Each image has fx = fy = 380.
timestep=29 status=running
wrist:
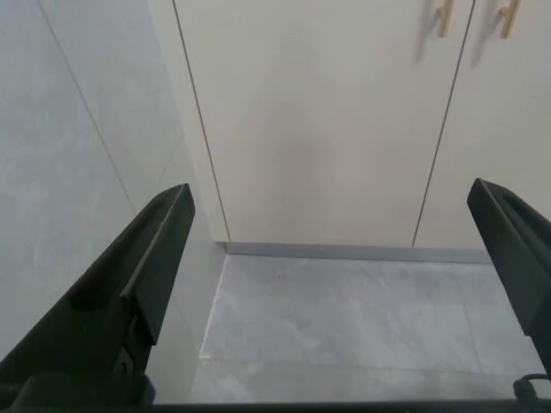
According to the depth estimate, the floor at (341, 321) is 79cm from the camera.
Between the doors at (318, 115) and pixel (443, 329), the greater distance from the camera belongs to pixel (443, 329).
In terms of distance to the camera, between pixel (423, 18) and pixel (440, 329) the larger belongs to pixel (440, 329).
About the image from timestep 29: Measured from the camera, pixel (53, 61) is 34cm away.
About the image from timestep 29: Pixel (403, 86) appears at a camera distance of 55cm.
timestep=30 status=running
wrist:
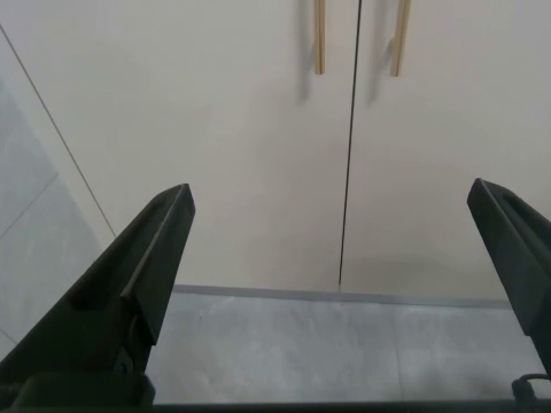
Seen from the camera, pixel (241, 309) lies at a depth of 80cm.
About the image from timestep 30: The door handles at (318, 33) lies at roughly 37cm from the camera.
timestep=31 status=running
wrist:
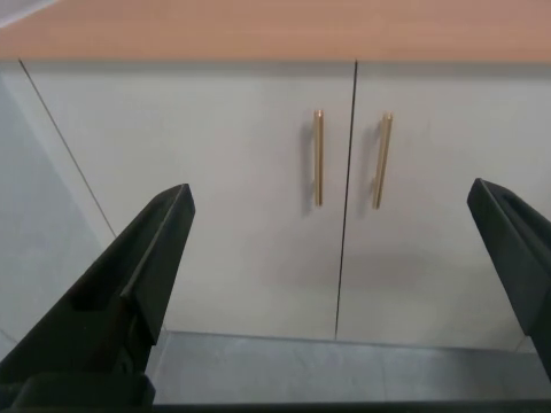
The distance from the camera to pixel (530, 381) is 81cm.
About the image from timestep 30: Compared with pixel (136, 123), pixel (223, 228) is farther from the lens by 11cm.
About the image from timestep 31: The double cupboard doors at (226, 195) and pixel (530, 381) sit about 84cm from each other.
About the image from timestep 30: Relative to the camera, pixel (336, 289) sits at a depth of 69cm.
